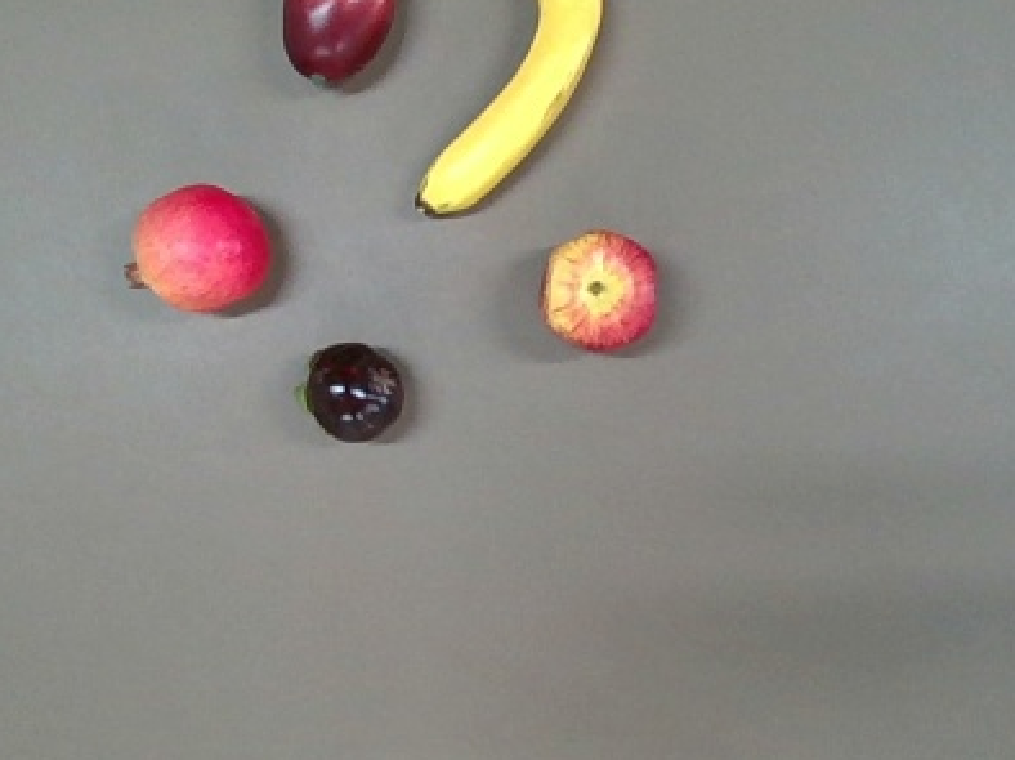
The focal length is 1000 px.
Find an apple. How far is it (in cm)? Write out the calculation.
Pixel: (601, 292)
Edge pixels: (600, 230), (600, 351)
Size in pixels = 351 - 230 = 121 px
Physical size: about 6.9 cm
Distance from the camera = focal length * physical size / size in pixels = 1000 * 6.9 / 121 = 57.0 cm
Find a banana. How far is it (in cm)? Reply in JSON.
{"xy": [529, 63], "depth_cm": 58.7}
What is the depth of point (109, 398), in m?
0.656
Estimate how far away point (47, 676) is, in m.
0.678
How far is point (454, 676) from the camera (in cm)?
66.0
